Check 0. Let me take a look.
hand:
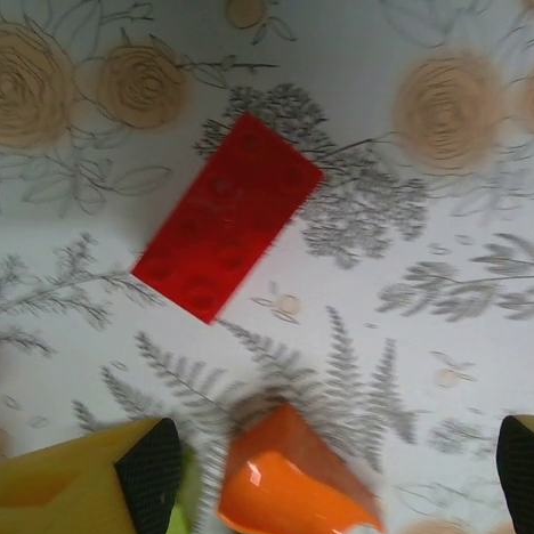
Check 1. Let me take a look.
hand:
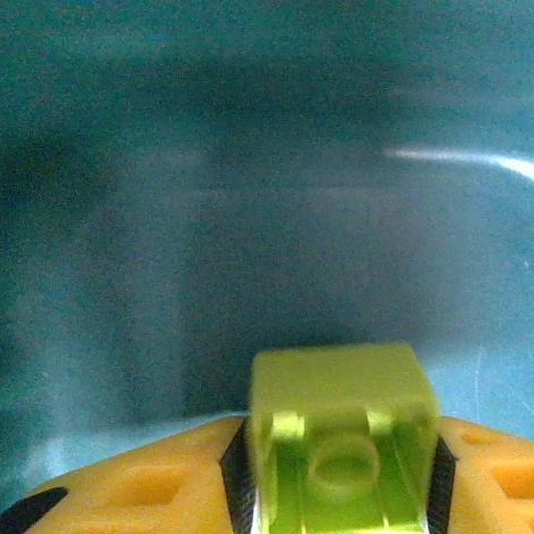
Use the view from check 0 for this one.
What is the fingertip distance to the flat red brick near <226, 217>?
~3.1 inches
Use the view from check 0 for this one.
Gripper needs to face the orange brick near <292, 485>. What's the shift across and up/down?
0.6 inches left, then 2.4 inches down
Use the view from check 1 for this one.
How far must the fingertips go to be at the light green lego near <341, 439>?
~0.6 inches
